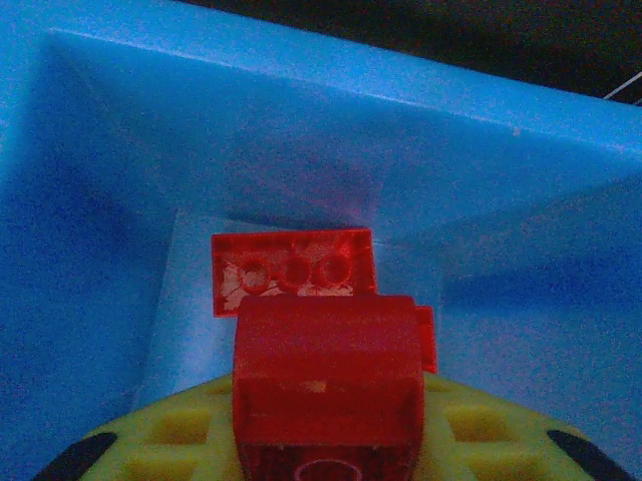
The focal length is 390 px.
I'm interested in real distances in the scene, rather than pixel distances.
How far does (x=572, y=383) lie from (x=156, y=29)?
0.129 metres

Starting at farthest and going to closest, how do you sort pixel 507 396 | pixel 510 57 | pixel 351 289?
pixel 510 57
pixel 351 289
pixel 507 396

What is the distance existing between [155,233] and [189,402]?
0.086 metres

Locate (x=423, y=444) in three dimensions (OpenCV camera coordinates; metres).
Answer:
(0.017, 0.033, 0.064)

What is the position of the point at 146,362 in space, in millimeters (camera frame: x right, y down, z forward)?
(-70, 47, 156)

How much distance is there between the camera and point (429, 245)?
17.2 centimetres

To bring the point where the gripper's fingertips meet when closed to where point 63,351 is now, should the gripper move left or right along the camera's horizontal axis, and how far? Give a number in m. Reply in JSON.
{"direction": "left", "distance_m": 0.061}

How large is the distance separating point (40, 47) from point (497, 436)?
104mm

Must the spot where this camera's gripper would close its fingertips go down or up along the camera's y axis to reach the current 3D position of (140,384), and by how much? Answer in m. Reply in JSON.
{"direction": "down", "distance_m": 0.020}

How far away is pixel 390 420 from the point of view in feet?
0.215

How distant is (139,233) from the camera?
4.98 inches

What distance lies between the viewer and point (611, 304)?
0.097 m

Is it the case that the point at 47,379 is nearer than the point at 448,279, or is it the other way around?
the point at 47,379

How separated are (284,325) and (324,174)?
0.192 feet

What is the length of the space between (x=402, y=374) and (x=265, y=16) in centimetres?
20.6

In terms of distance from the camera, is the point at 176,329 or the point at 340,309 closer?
the point at 340,309

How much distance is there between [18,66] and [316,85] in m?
0.051

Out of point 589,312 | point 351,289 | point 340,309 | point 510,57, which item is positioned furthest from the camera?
point 510,57

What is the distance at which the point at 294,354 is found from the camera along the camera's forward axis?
0.212ft

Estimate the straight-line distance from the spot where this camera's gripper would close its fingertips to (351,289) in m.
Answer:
0.068

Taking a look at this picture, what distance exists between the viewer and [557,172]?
0.096 metres

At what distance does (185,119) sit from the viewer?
9.2cm

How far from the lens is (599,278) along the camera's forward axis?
10.1 cm

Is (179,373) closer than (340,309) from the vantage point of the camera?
No

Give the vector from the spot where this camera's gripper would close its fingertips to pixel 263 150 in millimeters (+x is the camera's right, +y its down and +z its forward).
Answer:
(-17, -59, 11)

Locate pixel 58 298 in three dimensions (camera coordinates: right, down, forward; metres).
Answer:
(-0.056, 0.011, 0.083)

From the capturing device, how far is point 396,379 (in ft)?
0.211
